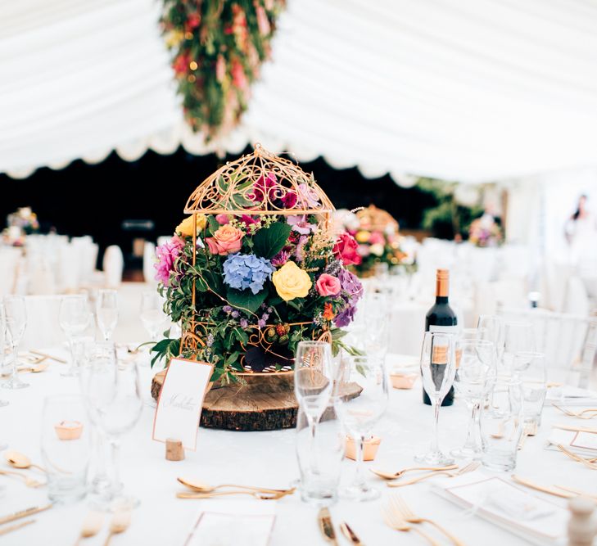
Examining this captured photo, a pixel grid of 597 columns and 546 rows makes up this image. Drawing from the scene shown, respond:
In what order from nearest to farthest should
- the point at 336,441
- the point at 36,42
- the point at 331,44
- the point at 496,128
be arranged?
1. the point at 336,441
2. the point at 36,42
3. the point at 331,44
4. the point at 496,128

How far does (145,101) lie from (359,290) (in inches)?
292

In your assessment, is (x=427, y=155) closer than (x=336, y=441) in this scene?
No

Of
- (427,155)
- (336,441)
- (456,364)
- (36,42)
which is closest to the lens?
(336,441)

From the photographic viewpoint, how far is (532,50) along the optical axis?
4508mm

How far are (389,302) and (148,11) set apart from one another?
3616mm

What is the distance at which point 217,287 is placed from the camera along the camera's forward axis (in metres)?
1.53

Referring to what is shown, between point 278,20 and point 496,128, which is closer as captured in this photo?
point 278,20

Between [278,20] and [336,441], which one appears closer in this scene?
[336,441]

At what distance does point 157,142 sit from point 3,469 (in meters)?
9.91

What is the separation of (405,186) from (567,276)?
6.78 metres

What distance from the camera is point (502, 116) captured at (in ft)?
22.2

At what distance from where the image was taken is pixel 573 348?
2.78 m

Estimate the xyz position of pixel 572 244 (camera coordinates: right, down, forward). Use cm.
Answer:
(392, -41, 853)

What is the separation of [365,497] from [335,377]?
0.23 m

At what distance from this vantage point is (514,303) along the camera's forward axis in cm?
416

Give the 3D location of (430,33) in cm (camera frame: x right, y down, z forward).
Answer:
(102, -186, 463)

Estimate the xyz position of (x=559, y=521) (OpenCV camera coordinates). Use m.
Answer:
(0.43, 0.41, 0.99)

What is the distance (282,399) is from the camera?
1.52 metres

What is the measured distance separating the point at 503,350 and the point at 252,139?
373 inches

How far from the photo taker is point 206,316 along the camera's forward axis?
5.07 ft

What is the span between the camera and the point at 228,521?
97 cm

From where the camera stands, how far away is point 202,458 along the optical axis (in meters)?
1.28
